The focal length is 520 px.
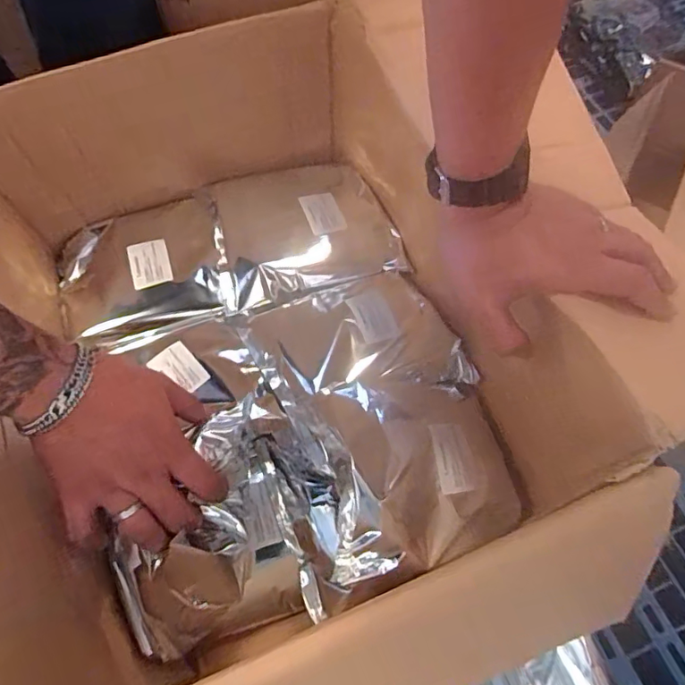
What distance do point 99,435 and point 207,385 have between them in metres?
0.150

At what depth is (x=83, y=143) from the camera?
0.508m

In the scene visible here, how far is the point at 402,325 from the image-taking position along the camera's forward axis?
0.554 m

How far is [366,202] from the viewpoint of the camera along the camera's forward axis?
0.598 metres

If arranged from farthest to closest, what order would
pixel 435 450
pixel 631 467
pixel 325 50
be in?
pixel 325 50, pixel 435 450, pixel 631 467

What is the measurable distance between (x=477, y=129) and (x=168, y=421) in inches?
11.17

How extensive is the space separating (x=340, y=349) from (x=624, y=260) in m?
0.261

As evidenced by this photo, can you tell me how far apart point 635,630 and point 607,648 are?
3.5 centimetres

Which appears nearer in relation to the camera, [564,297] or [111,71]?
[564,297]

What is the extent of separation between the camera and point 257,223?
0.571 m

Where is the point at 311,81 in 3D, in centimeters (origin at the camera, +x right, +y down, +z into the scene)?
(-3.1, -26.6, 52.7)

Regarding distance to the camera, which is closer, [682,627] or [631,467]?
[631,467]

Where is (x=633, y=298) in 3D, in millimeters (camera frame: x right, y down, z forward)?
(192, -29, 340)

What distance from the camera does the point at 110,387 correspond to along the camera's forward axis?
14.19 inches

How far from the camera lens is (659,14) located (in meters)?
0.979

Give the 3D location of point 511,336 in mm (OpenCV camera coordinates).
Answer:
(117, -4, 358)

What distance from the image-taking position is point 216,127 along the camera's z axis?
557 millimetres

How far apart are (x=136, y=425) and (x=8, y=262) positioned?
0.804 ft

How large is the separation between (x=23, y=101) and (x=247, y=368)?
12.20 inches

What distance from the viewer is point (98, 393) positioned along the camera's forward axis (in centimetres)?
35.3

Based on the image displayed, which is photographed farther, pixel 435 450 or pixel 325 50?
pixel 325 50

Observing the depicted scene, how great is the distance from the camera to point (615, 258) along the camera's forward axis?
0.336 metres

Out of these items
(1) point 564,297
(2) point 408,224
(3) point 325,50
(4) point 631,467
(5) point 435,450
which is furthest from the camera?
(2) point 408,224
